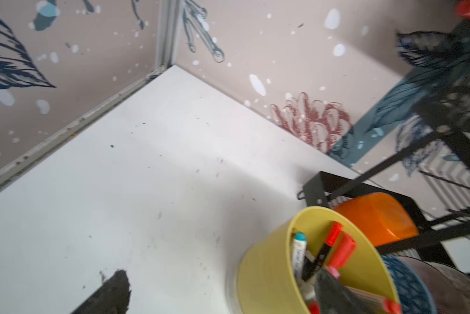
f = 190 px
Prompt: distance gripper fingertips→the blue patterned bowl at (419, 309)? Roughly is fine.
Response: 317 mm from the fingertips.

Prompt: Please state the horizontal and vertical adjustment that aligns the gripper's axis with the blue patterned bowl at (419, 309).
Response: You'd move 254 mm right and 173 mm down.

